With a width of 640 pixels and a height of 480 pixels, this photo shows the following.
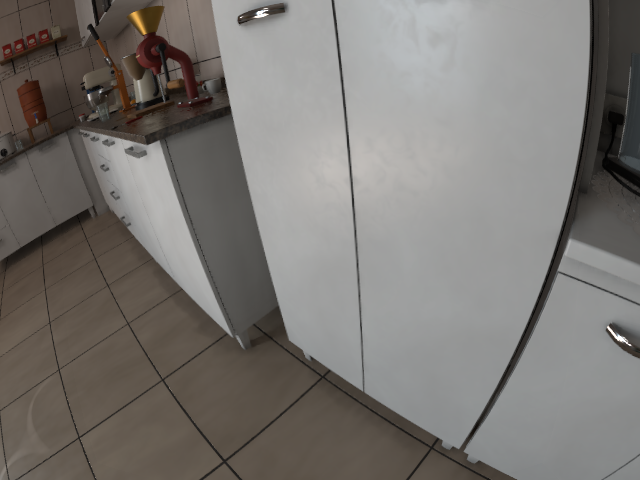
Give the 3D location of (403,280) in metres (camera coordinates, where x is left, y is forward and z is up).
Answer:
(-0.143, 0.549, -0.069)

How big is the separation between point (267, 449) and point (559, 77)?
108.3 cm

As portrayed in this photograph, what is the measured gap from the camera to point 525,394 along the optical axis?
453 millimetres

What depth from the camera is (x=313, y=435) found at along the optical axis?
88.4 centimetres

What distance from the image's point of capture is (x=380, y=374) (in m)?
0.763

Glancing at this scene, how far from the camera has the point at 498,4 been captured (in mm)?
241

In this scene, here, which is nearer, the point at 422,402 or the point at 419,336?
the point at 419,336

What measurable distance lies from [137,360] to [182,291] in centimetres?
44.4

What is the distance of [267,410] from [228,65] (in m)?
0.993

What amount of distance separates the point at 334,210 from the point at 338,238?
0.060 metres

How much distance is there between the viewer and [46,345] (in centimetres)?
125.1

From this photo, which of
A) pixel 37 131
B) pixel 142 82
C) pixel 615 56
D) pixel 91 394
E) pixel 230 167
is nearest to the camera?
pixel 615 56

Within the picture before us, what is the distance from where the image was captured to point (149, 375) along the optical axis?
1113 mm

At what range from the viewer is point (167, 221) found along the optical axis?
990 millimetres

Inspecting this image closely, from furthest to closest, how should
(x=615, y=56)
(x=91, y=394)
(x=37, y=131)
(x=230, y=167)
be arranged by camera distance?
1. (x=37, y=131)
2. (x=91, y=394)
3. (x=230, y=167)
4. (x=615, y=56)

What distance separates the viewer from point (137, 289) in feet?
5.201

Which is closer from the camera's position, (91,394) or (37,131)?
(91,394)

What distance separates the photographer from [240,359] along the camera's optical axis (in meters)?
1.163

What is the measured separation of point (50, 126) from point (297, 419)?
2969mm

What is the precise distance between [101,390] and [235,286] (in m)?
0.774

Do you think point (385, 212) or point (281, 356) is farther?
point (281, 356)

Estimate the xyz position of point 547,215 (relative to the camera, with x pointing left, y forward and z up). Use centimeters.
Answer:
(-26.4, 31.9, 2.8)

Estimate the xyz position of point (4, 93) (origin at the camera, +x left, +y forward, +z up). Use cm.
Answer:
(289.5, 181.0, 134.4)
